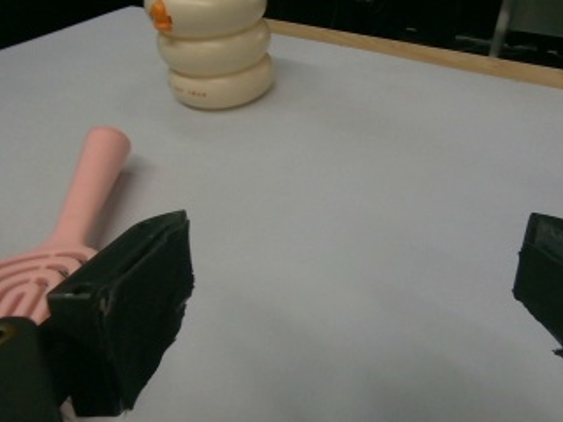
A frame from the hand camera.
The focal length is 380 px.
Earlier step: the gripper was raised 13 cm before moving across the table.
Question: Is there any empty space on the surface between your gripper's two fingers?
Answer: Yes, there is

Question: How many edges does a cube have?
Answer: 12 edges

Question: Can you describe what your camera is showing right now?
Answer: My two dark gripper fingers are over a pale tabletop, with a pink brush-like item with an openwork head on the left and a cream-coloured object made of stacked rings towards the back.

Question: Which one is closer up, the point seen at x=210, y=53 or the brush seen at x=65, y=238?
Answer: the brush

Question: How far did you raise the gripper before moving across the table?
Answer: 13 cm

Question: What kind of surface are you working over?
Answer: A plain, pale grey-white tabletop

